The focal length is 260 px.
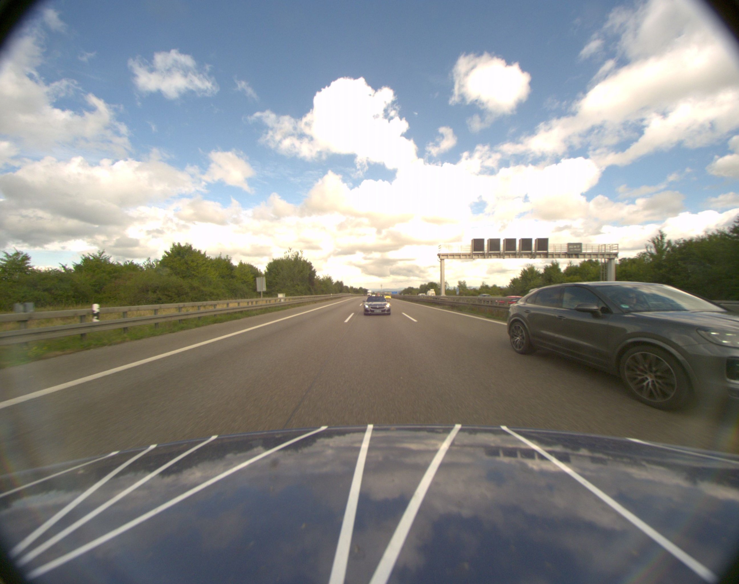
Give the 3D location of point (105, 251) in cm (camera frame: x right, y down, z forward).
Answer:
(-3790, -625, 3712)

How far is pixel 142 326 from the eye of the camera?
961 cm

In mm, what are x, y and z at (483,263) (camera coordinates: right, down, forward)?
(13490, -3814, 31074)

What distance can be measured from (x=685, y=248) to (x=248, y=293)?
55.4 meters

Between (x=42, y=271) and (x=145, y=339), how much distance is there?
26398 millimetres

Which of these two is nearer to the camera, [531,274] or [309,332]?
[309,332]

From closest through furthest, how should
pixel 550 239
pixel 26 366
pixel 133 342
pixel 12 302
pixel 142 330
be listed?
pixel 26 366
pixel 133 342
pixel 142 330
pixel 12 302
pixel 550 239

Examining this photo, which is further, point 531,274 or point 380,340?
point 531,274

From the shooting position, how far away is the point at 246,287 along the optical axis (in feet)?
131

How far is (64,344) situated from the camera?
785cm

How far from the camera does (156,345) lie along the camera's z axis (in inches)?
340

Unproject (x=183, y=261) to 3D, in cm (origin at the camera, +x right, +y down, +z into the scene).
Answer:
(-2008, -358, 2784)

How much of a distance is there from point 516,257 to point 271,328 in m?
29.7

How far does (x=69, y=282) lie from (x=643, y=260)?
66.4 metres

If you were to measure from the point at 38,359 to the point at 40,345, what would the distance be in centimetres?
54

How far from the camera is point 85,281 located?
90.9 ft

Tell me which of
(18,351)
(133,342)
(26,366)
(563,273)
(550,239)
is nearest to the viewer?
(26,366)

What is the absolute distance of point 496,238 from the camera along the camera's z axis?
100 ft

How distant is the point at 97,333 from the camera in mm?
8008

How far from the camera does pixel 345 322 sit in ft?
47.5

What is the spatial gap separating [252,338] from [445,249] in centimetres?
2711

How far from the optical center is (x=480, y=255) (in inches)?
1223

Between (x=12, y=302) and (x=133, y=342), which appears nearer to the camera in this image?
(x=133, y=342)
